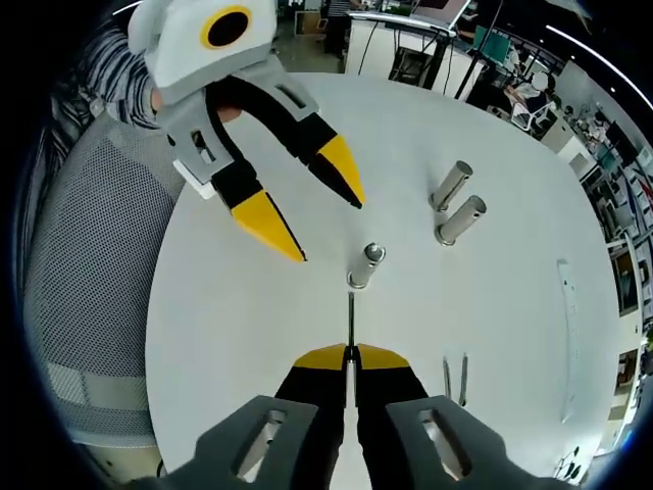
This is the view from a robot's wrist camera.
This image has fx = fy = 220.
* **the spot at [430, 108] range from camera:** 0.33m
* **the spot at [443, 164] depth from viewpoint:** 0.26m
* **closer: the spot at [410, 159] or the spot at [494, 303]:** The spot at [494, 303]
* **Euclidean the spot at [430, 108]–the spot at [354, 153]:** 0.24m
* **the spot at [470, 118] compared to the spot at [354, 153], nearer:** The spot at [354, 153]
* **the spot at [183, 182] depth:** 0.23m
